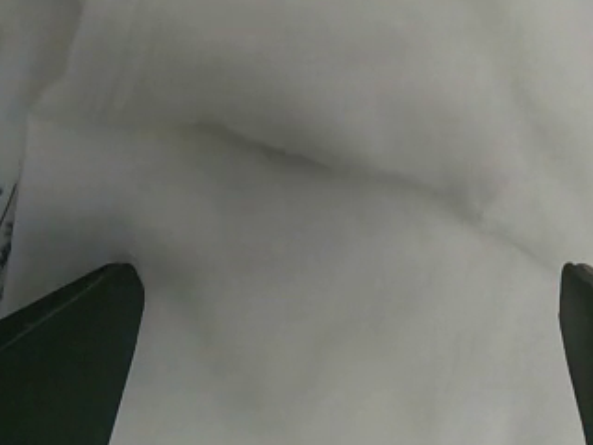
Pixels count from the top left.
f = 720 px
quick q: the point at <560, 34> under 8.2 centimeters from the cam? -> nope
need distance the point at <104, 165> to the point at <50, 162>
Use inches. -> approx. 0.4 inches
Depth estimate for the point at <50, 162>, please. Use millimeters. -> approx. 145 millimeters
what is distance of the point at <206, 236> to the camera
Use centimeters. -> approx. 16.2 centimeters
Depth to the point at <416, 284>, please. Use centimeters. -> approx. 18.9 centimeters
